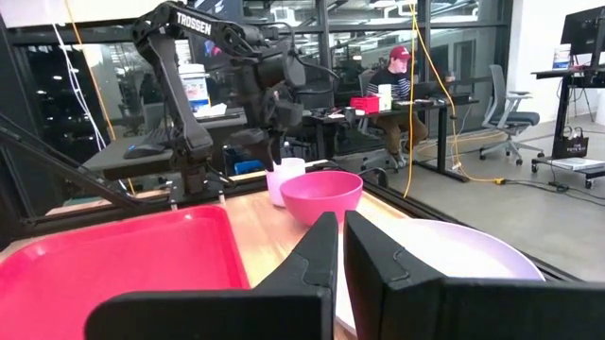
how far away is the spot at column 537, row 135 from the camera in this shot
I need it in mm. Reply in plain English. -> The spot at column 537, row 135 lies at roughly 4274 mm from the camera.
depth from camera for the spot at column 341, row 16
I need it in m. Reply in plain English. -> Looking through the camera, the spot at column 341, row 16 is about 4.243 m away.
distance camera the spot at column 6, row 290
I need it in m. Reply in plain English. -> The spot at column 6, row 290 has a depth from the camera of 0.442 m.
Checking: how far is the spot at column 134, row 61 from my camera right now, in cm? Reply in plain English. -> The spot at column 134, row 61 lies at roughly 350.7 cm from the camera.
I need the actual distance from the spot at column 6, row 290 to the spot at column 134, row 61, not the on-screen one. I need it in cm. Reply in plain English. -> The segment joining the spot at column 6, row 290 and the spot at column 134, row 61 has a length of 372.9 cm.
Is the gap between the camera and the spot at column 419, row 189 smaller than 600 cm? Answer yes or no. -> yes
